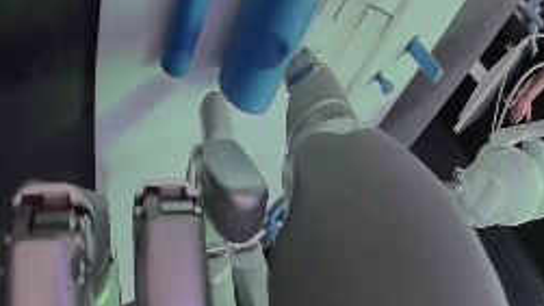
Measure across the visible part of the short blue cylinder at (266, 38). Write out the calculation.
Physical size ≈ 2.7 cm
Edges: (237, 25), (292, 51)
Size in the image = sqrt((292 - 237)^2 + (51 - 25)^2) = 61 px
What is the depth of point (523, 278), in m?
1.92
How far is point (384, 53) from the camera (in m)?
0.26
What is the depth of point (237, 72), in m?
0.14
